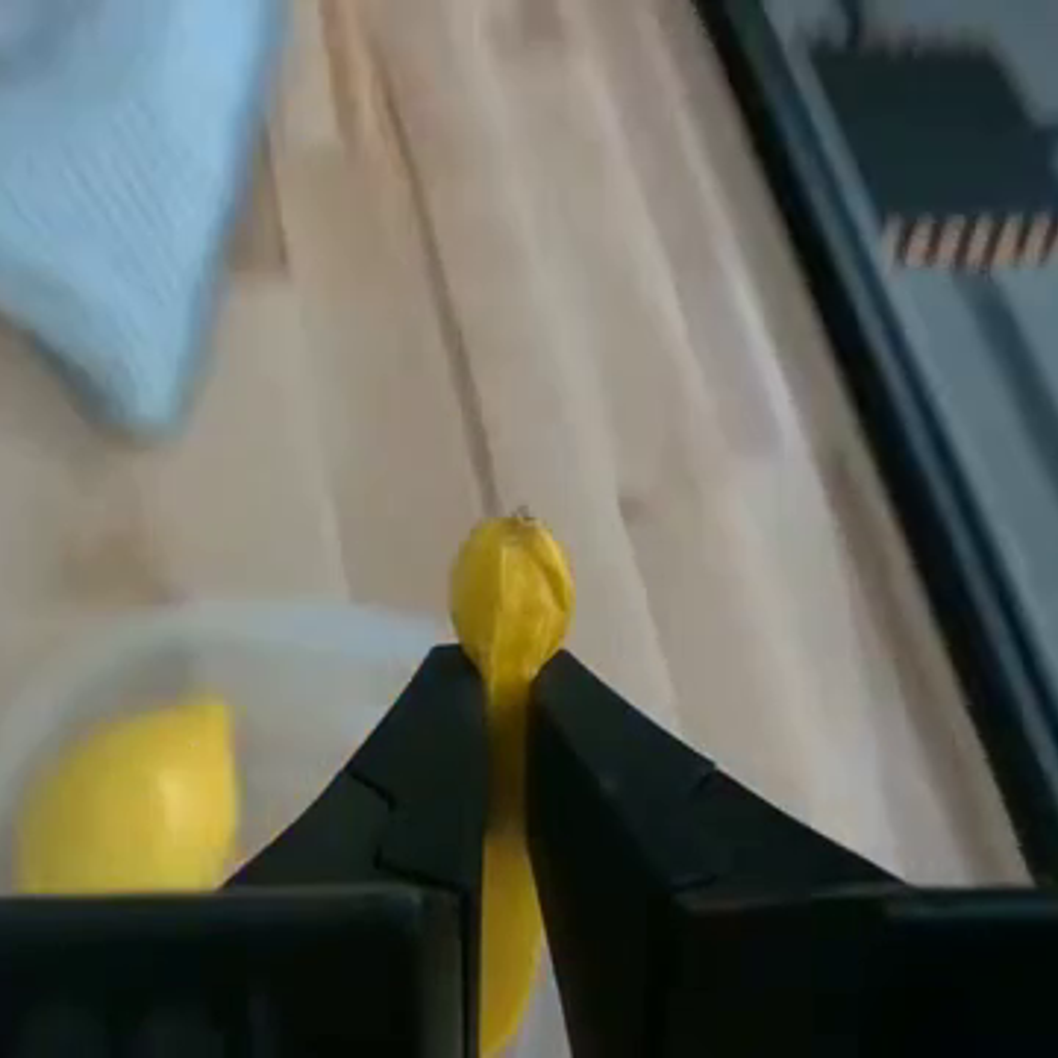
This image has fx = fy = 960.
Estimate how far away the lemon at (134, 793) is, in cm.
19.3
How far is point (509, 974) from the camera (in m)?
0.100
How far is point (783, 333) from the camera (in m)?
0.334
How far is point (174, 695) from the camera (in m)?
0.244
